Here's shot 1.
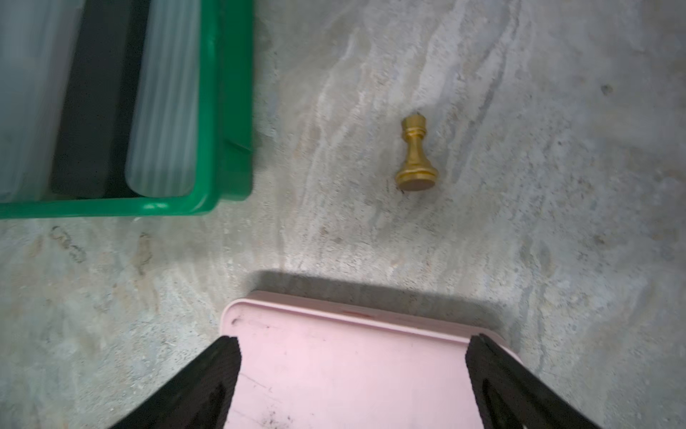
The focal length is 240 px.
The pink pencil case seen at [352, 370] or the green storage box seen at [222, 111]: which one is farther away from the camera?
the pink pencil case

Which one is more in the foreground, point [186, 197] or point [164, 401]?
point [164, 401]

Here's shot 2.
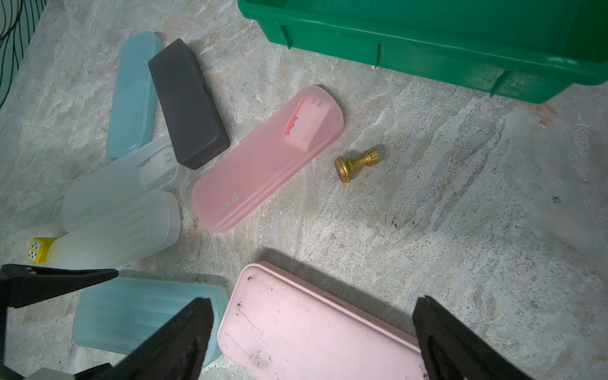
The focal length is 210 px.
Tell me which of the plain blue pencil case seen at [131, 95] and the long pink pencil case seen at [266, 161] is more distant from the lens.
the plain blue pencil case

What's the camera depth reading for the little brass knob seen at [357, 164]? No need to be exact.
228 mm

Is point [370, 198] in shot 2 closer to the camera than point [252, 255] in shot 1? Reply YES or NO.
NO

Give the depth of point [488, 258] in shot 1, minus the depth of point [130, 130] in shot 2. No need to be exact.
-161 mm

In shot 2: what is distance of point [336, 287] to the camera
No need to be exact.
224 mm

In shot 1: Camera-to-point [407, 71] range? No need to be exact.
181 mm

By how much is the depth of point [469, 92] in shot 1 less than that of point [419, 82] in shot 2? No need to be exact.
75 mm

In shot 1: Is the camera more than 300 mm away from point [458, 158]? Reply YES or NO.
NO

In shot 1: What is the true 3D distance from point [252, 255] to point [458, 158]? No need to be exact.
175 mm

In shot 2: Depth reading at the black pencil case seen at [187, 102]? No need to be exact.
292 mm

